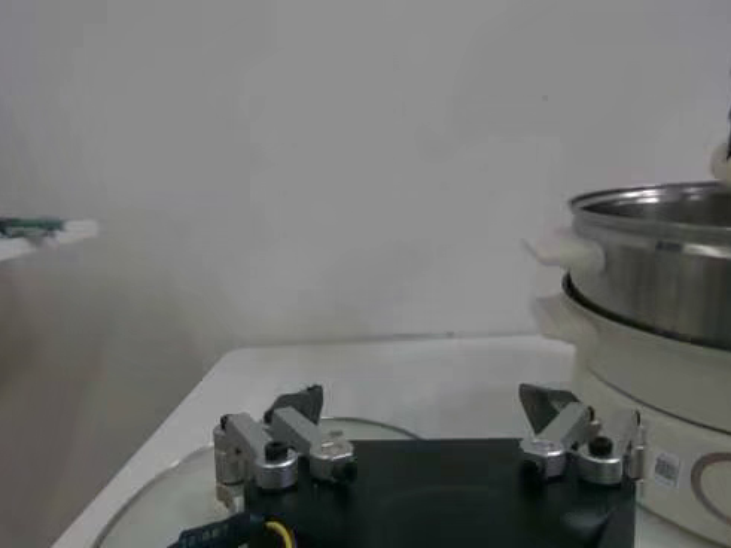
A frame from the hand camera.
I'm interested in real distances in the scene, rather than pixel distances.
measured distance the point at x=603, y=29 to the point at x=383, y=152 = 0.316 meters
the point at x=603, y=29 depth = 0.592 meters
depth to the point at x=502, y=370 = 0.596 meters
Euclidean the point at x=36, y=191–the point at x=307, y=201 = 0.380 meters
the point at x=36, y=191 camera distance = 0.710 meters
